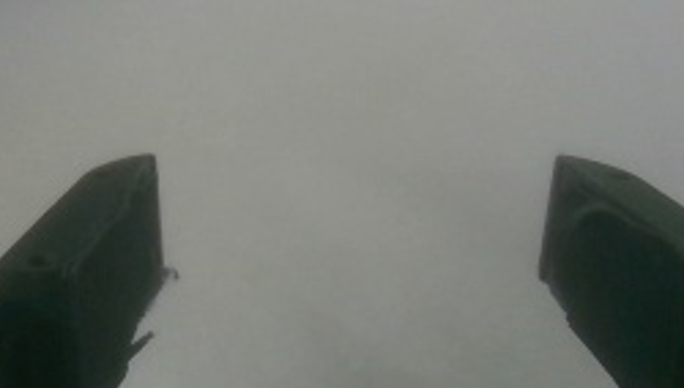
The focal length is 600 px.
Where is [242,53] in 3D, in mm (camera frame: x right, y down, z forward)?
(-42, -59, 245)

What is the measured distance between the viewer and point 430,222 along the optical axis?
0.19m

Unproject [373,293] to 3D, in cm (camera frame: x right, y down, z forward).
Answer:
(0.9, 2.8, 17.3)

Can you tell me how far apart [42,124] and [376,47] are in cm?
13.6

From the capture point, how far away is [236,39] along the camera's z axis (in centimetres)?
25.1

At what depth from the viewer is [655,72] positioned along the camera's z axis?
0.737 feet

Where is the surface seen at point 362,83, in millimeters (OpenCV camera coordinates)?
(8, -43, 229)

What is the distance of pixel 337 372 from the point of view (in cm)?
15.9

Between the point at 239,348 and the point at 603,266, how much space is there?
0.351 ft

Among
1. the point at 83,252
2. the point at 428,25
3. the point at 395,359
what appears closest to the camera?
the point at 83,252

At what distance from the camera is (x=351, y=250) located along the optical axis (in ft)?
0.60

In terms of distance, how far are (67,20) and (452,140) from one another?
189 mm

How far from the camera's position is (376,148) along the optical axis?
0.681ft

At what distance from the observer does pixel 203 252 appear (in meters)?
0.18

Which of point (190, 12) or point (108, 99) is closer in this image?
point (108, 99)

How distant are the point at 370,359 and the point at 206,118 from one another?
0.11 m

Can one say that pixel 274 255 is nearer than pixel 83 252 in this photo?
No

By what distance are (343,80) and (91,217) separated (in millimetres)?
164

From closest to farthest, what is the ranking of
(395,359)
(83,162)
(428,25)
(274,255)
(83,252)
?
(83,252) < (395,359) < (274,255) < (83,162) < (428,25)

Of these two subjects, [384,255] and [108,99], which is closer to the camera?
[384,255]

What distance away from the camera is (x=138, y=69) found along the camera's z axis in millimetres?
242

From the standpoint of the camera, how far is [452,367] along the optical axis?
158 millimetres

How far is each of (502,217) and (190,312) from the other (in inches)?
3.85
